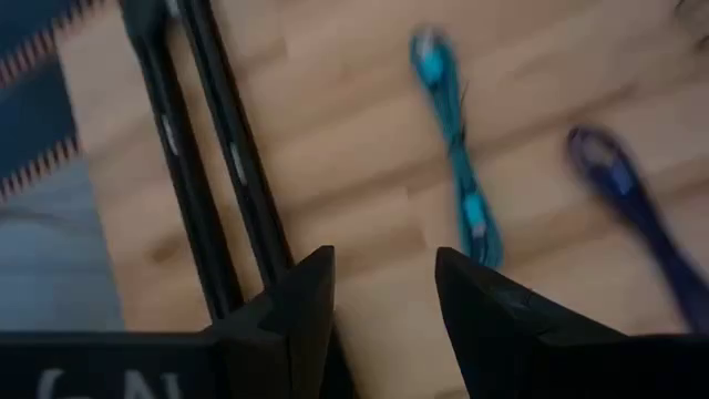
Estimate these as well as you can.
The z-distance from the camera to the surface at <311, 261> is 92 mm.
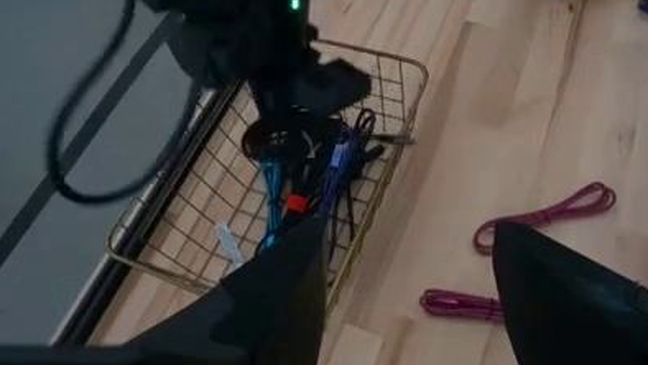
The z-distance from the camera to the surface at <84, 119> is 1950 mm.
